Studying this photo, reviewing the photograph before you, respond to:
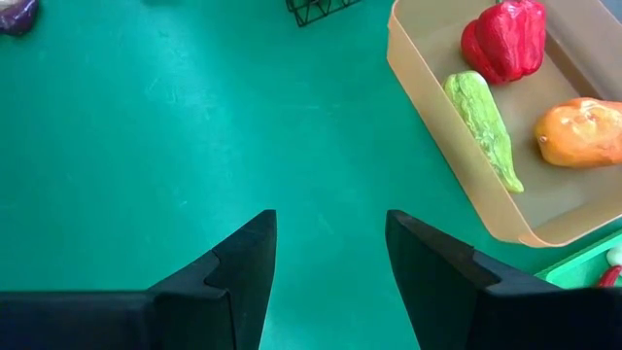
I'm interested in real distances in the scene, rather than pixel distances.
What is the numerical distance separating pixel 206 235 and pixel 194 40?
0.753ft

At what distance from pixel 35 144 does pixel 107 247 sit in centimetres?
14.6

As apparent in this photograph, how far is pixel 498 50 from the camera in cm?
30.3

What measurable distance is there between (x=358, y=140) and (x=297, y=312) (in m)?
0.17

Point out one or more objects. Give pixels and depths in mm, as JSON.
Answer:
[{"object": "red pepper", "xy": [505, 40], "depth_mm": 296}, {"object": "green cucumber", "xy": [483, 127], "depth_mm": 280}, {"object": "tan tray", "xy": [428, 88], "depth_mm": 289}]

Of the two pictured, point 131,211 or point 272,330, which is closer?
point 272,330

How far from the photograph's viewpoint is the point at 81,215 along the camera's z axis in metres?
0.31

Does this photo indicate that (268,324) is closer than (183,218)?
Yes

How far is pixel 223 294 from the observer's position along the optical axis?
0.186ft

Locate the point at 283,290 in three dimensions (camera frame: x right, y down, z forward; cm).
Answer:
(-2.3, 10.6, 28.5)

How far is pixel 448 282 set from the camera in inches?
2.87

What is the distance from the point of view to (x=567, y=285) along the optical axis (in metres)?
0.28

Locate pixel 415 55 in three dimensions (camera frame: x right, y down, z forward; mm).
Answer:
(97, -106, 286)

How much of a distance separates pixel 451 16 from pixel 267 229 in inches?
14.21

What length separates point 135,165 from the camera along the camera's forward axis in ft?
1.06

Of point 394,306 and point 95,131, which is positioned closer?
point 394,306

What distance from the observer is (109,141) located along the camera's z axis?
33.3cm

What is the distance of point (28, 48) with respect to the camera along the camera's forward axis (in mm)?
372
